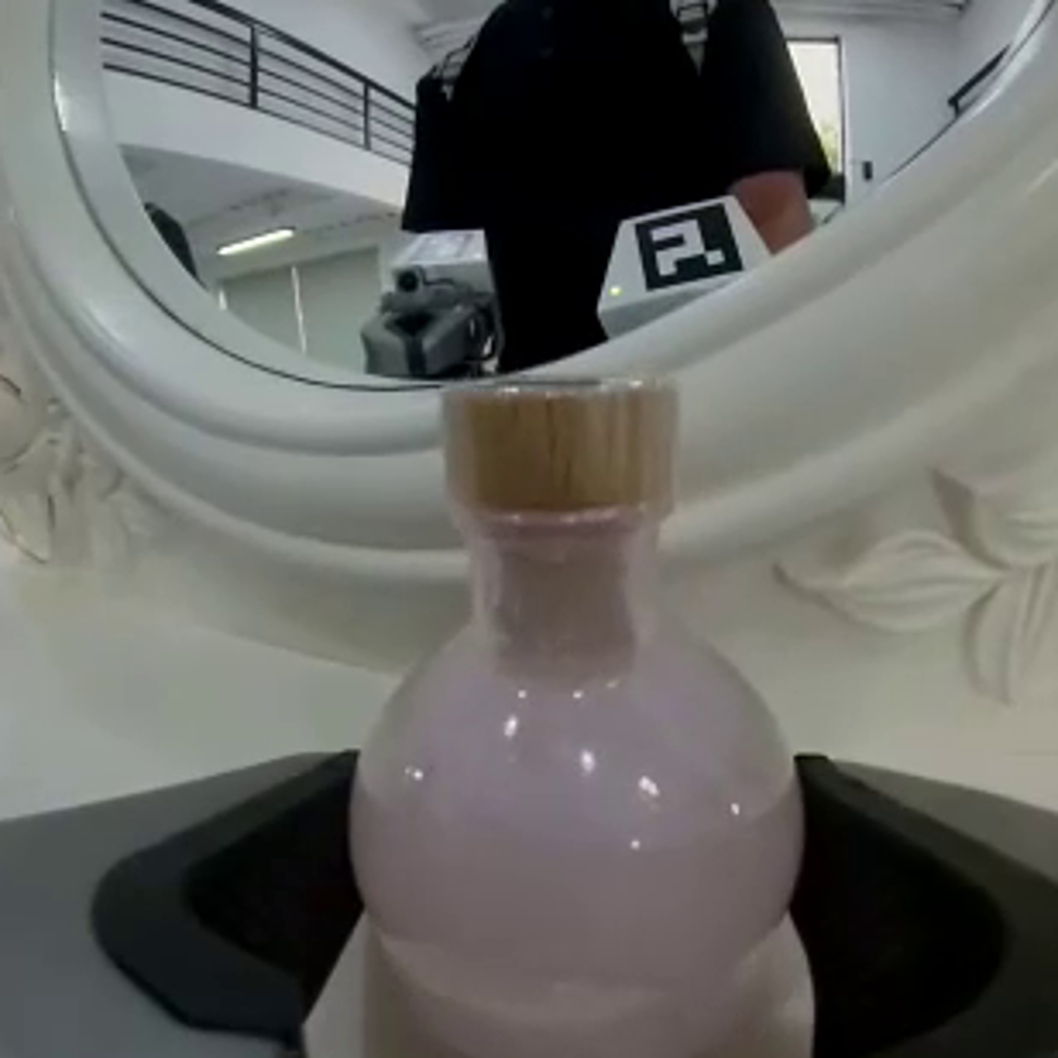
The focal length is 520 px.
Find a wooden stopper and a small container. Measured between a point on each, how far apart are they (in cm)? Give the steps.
Wooden stopper: at (554, 448), depth: about 5.5 cm
Small container: at (578, 826), depth: about 5.3 cm
Gap across the image: about 4.2 cm
Depth gap = 5.5 - 5.3 = 0.2 cm
Total distance = sqrt(gap across the image^2 + depth gap^2) = sqrt(4.2^2 + 0.2^2) = 4.2 cm
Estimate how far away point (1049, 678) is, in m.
0.100
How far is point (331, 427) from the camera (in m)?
0.124
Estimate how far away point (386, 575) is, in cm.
12.7
